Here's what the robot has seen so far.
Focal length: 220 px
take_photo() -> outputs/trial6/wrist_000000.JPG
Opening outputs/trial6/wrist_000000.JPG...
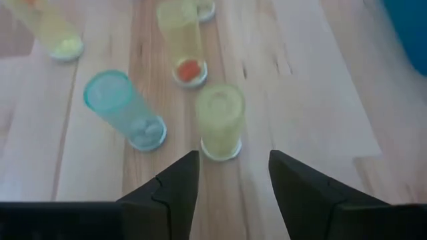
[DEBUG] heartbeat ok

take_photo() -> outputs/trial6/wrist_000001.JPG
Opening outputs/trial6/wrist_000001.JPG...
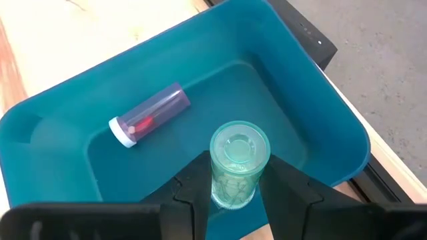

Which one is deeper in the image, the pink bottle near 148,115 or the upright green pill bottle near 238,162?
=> The pink bottle.
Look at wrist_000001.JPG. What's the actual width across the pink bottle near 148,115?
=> Approx. 0.9 inches.
